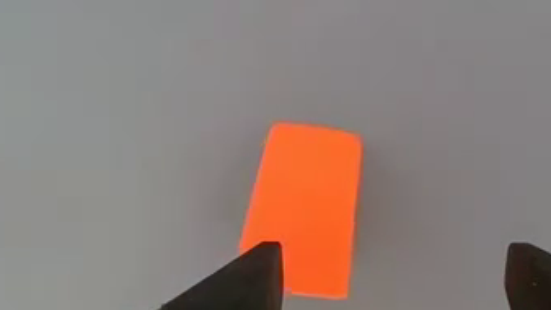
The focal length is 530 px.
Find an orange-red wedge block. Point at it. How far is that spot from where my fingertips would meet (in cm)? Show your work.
Where the fingertips would meet: pixel (397, 273), depth ≈ 11.0 cm
Orange-red wedge block: pixel (305, 186), depth ≈ 14.9 cm
Ahead = object depth − fingertip depth = 14.9 − 11.0 = 3.9 cm
Right of the fingertips ≈ -2.2 cm
Down from the fingertips ≈ -1.7 cm
Distance = √(ahead² + right² + down²) = √(3.9² + (-2.2)² + (-1.7)²) = 4.8 cm
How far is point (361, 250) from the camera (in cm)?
17.8
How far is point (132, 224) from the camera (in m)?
0.175
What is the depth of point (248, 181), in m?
0.176
